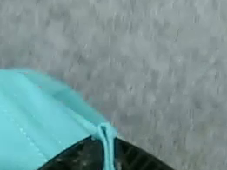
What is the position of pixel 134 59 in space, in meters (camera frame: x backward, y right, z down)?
(-0.293, 0.016, -0.019)

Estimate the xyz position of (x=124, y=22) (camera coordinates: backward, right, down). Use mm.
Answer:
(-290, 8, -46)

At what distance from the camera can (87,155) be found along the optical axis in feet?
0.406

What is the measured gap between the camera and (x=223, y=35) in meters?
0.331

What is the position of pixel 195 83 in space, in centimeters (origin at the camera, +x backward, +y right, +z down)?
(-31.8, 6.6, -0.1)

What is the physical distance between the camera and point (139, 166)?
0.390 ft

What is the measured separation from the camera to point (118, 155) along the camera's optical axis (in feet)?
0.416

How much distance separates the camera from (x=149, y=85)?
0.298 metres

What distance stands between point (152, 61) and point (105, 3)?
0.184 ft

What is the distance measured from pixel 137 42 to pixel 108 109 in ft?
0.181

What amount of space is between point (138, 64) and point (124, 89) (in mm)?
22

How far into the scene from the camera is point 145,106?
29.7 centimetres

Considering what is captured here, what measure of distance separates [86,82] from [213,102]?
115 mm

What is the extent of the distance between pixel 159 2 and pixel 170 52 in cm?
4.0

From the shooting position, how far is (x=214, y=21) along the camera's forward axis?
0.328 m

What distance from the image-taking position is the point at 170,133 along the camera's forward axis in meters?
0.306

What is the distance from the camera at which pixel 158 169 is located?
0.115 metres

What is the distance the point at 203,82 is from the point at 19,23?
153 mm
